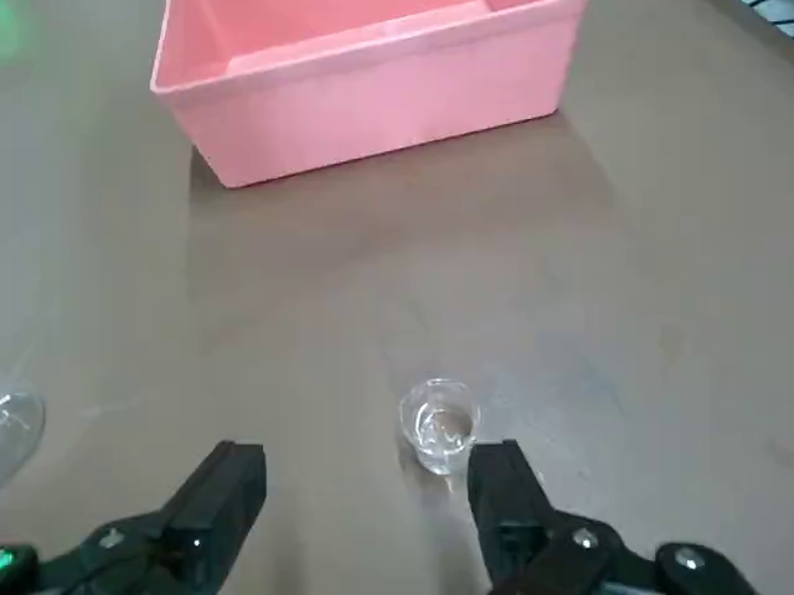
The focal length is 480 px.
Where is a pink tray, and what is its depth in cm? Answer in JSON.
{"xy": [282, 87], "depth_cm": 34.2}
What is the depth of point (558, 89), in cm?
39.7
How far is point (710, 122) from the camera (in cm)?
39.0
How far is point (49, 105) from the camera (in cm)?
54.1
